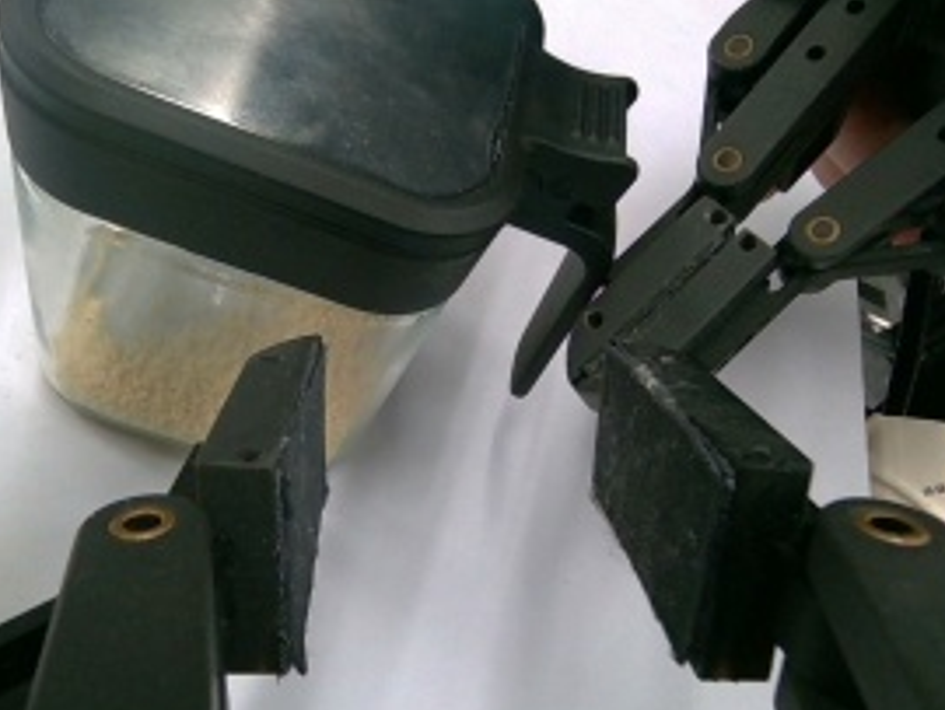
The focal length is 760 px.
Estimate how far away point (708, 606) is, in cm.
7.4
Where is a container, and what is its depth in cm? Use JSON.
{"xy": [292, 131], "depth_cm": 10.5}
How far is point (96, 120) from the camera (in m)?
0.099
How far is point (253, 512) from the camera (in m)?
0.074
